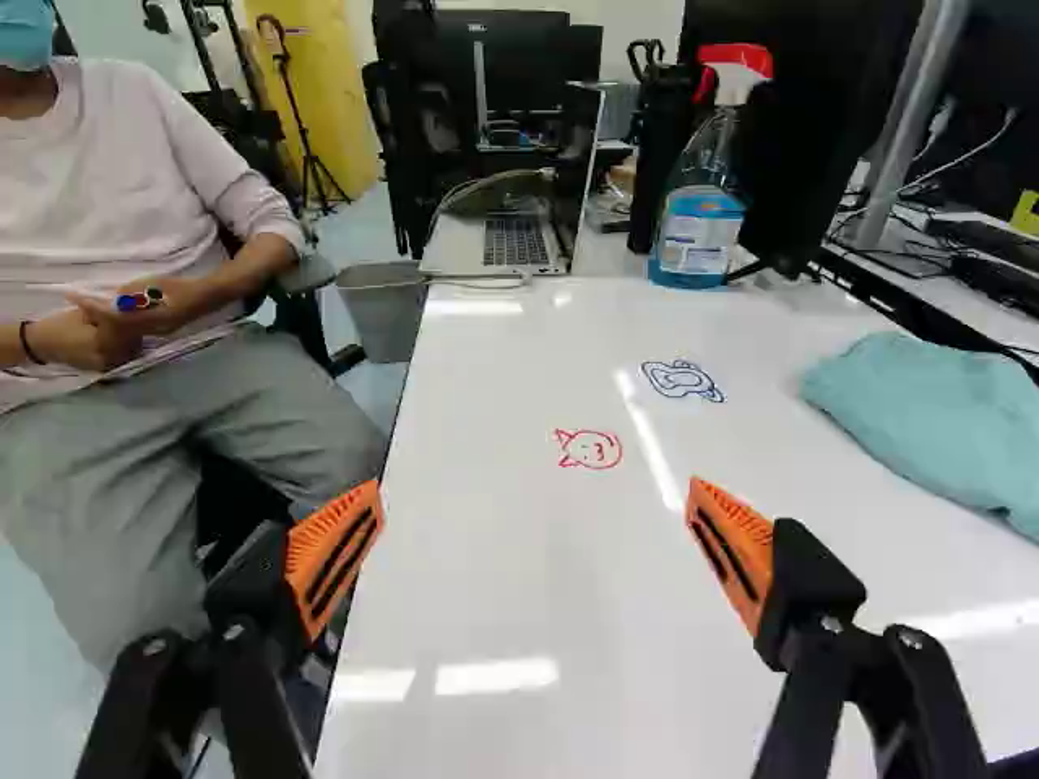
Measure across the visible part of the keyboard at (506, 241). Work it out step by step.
Physical size ≈ 9.7 cm
Endpoints: (486, 241), (543, 241)
Size in the image = 543 - 486 = 57 px
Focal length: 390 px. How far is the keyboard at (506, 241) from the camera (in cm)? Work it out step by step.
Distance = focal length * physical size / size in the image = 390 * 9.7 / 57 = 66.4 cm
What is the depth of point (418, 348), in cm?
42.3
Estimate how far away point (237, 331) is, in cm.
69.1
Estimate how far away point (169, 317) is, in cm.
49.7
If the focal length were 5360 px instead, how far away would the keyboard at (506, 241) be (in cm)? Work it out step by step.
Distance = focal length * physical size / size in the image = 5360 * 9.7 / 57 = 912.1 cm
